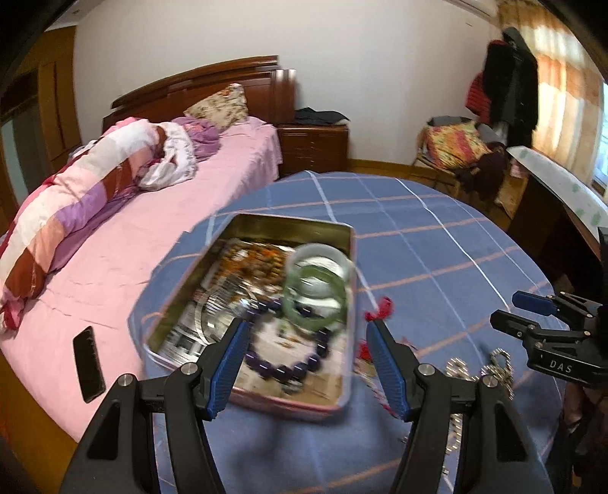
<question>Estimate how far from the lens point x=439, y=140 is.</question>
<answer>120.3 centimetres</answer>
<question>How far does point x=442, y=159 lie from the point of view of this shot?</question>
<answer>118.4 centimetres</answer>
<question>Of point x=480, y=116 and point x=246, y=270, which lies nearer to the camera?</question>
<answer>point x=246, y=270</answer>
